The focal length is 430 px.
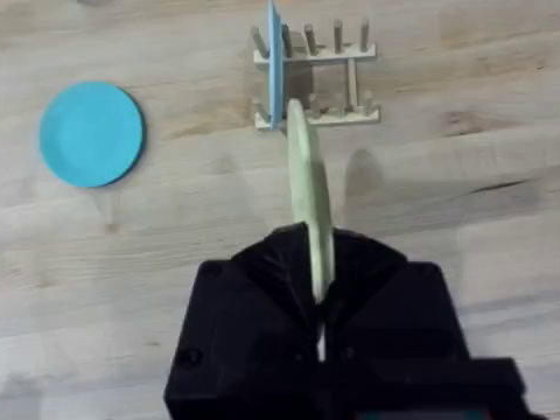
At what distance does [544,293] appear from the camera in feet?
1.321

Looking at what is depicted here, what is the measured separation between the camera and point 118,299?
46.6 cm

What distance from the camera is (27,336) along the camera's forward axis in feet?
1.568

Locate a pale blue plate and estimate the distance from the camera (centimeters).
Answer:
[273, 61], 33.8 centimeters

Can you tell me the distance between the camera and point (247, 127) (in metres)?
0.457

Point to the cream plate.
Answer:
(308,193)

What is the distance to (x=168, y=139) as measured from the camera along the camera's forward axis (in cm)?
46.9

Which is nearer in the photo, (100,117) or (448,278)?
(448,278)

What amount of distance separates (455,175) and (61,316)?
438mm

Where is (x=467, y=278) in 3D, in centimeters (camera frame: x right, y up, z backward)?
(18.7, -6.8, -41.4)

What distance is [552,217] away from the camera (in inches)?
15.97

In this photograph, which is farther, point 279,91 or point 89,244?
point 89,244

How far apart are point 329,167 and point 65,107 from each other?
293mm

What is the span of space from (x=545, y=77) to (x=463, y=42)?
0.090 metres

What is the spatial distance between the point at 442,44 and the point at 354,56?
0.096m

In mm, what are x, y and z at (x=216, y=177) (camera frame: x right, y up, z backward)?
(-67, 34, -459)

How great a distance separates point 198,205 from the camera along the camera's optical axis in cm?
46.0

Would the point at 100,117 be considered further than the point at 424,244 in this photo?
Yes

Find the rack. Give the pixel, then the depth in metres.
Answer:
(334, 77), 0.445 metres

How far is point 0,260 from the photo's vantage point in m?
0.488
